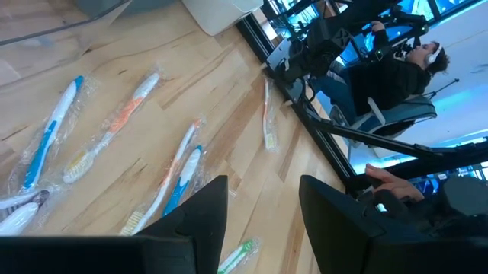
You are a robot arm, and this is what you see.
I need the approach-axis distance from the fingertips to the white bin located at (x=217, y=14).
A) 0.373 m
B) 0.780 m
A

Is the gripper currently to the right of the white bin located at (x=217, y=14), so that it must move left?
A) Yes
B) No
A

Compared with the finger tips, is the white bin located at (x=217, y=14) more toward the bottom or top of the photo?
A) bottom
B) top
B

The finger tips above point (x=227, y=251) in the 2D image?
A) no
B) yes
B

